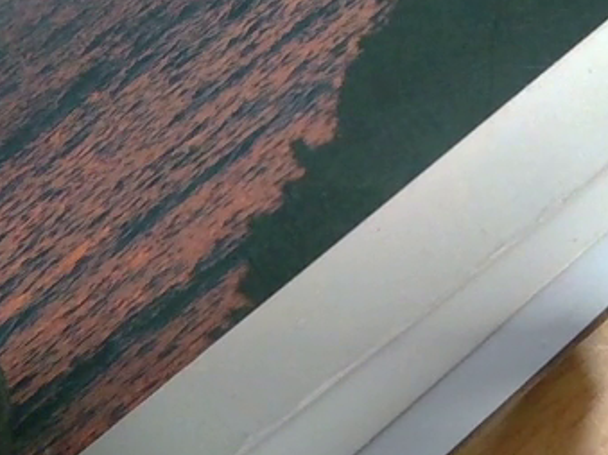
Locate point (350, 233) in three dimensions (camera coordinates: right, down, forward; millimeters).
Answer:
(9, 1, 131)

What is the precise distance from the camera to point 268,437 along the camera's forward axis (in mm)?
127

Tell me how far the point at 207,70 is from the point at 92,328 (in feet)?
0.17

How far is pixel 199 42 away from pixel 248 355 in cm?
6.0

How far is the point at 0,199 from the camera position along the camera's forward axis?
0.435 ft

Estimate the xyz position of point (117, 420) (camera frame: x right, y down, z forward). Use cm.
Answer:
(-3.4, 3.5, 13.2)

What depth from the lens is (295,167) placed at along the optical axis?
0.437 ft

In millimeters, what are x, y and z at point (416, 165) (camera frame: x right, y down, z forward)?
(22, -12, 132)

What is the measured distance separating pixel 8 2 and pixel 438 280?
97 mm

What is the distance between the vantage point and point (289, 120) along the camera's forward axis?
0.438 feet

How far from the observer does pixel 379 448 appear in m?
0.12

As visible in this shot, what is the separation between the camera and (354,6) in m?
0.13

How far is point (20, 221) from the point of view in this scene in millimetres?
133

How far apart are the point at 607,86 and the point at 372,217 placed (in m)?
0.05

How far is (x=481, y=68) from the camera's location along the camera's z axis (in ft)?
0.44

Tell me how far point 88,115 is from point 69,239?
0.02m

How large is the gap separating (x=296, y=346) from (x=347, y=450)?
20 mm

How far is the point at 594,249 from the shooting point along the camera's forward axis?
4.77 inches
